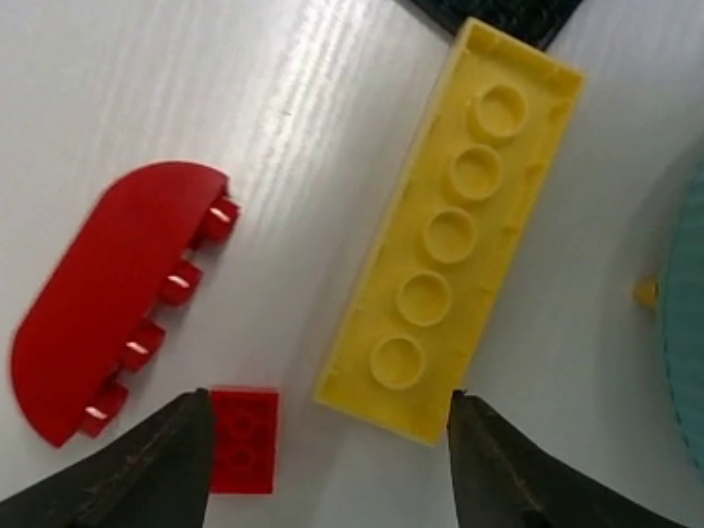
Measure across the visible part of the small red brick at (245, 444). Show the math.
Physical span ~ 2.5 cm
Edge pixels: (245, 388), (245, 492)
Span in the image = 492 - 388 = 104 px
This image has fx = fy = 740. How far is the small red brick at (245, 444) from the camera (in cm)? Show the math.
Distance = focal length * physical span / span in the image = 740 * 2.5 / 104 = 17.8 cm
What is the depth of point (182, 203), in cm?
14.7
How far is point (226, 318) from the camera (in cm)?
17.8
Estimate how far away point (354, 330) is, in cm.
17.4
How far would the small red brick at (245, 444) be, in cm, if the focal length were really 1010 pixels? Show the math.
Distance = focal length * physical span / span in the image = 1010 * 2.5 / 104 = 24.3 cm
